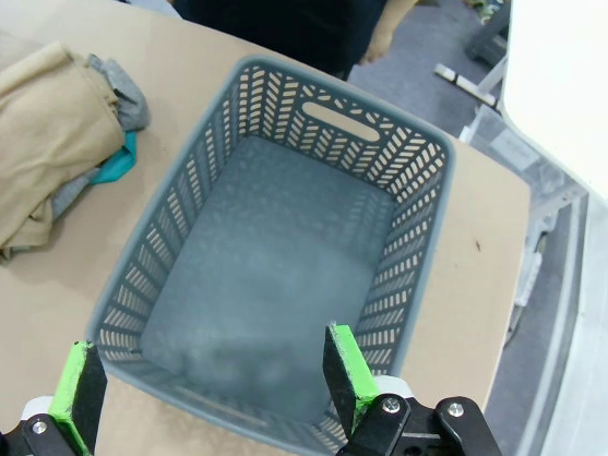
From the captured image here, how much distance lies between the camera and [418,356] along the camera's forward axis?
1.309 feet

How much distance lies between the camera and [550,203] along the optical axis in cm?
77.0

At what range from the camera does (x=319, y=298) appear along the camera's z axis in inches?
15.66

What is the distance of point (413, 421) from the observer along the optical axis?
0.09 m

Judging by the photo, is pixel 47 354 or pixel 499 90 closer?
pixel 47 354

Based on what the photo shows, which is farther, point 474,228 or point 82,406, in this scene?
point 474,228

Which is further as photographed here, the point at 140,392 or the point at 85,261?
the point at 85,261

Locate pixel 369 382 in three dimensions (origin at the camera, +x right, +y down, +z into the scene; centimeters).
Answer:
(1.8, 4.1, 10.0)

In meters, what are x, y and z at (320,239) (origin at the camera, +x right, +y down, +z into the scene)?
(0.017, 0.012, 0.419)

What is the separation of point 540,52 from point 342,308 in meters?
0.68

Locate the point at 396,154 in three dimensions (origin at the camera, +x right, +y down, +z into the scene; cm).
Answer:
(9.4, -7.5, 39.2)

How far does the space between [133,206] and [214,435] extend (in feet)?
0.83

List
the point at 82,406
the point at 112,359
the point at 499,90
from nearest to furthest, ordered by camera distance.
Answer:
the point at 82,406
the point at 112,359
the point at 499,90

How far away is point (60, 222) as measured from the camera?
379 mm

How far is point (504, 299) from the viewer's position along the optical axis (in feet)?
1.44

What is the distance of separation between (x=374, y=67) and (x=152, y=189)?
60.17 inches

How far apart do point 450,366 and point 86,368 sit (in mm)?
390

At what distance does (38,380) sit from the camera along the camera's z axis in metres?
0.32

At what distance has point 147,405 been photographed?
338mm

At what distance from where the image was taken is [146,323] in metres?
0.36

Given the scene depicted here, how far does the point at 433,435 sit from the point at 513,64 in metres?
0.73

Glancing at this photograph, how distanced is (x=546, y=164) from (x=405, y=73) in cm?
77.2

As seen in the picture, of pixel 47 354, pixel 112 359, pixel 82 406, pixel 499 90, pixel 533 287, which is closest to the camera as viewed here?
pixel 82 406
